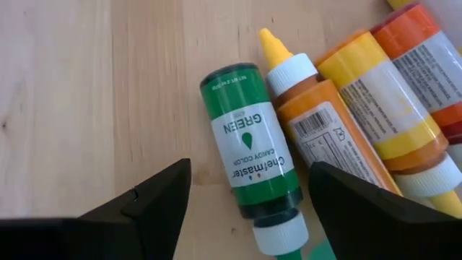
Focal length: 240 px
<question>Is the orange bottle near <332, 133> further left than the gripper is?</question>
<answer>no</answer>
<question>wrist camera vertical offset from the gripper's centerline to the orange bottle near <332, 133>
[centimetres] Reply in plain English.</question>
<answer>Measured in the wrist cam image, the orange bottle near <332, 133>'s vertical distance from the end effector's aim line is 1.7 cm up.</answer>
<question>Straight-line distance, gripper fingertips to the green bottle near <252, 170>? [centimetres] Reply in plain English.</question>
<answer>The distance separating the green bottle near <252, 170> from the fingertips is 0.6 cm.</answer>
<question>How far does the orange bottle near <332, 133> lie from the point of view of this shot? [centimetres] Reply in plain English.</question>
<answer>In camera coordinates, the orange bottle near <332, 133> has a depth of 10.4 cm.</answer>
